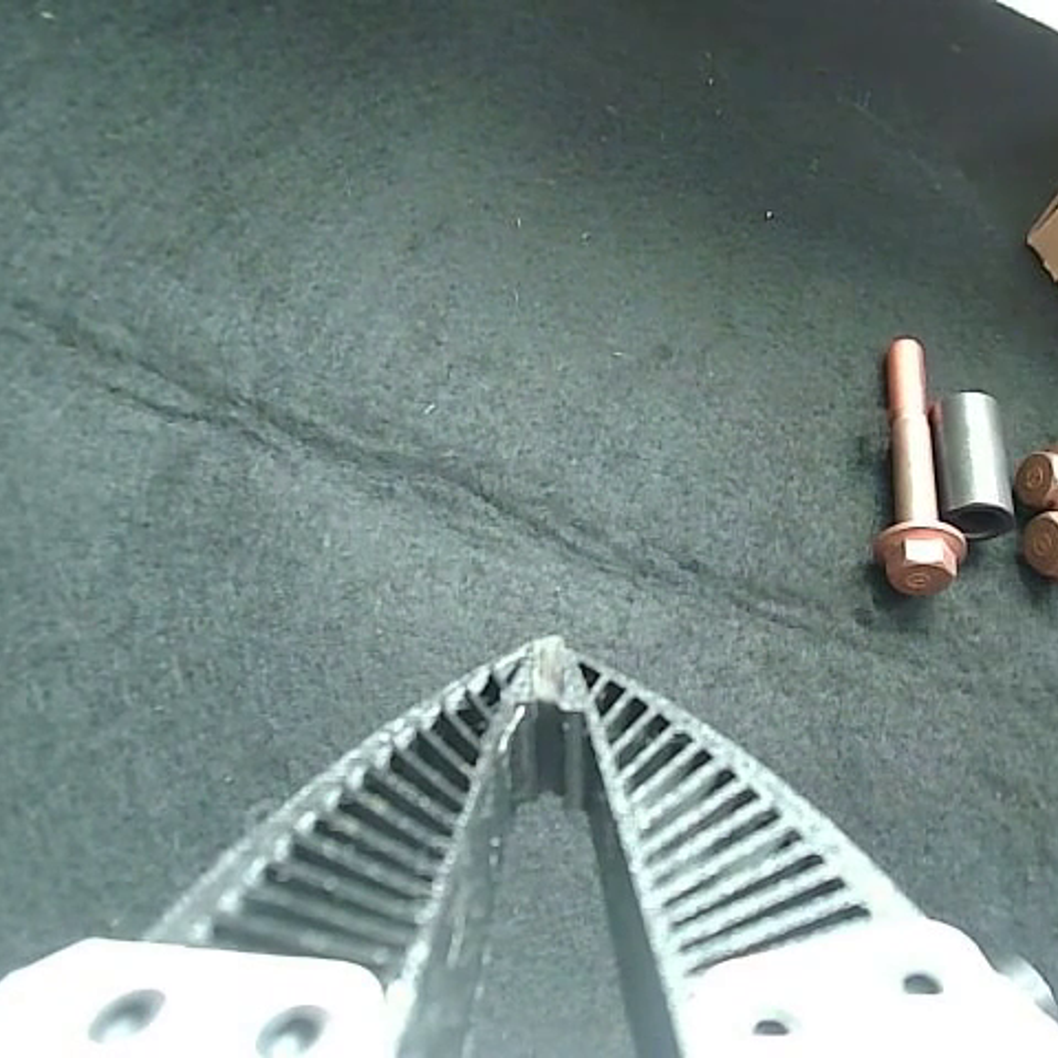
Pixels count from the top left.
1. Guess the length of the dark sleeve at [970, 466]. In centimeters, please. Use a full sentence.
Lengthwise, the dark sleeve at [970, 466] comes in at around 3.7 centimeters.
2. How far away from the viewer does the dark sleeve at [970, 466] sit in centimeters? Use a full sentence.
Measured from the camera, the dark sleeve at [970, 466] is 23.6 centimeters away.
3. What would you say the width of the dark sleeve at [970, 466] is in centimeters? Use a full sentence.
The width across the dark sleeve at [970, 466] works out to 1.7 centimeters.
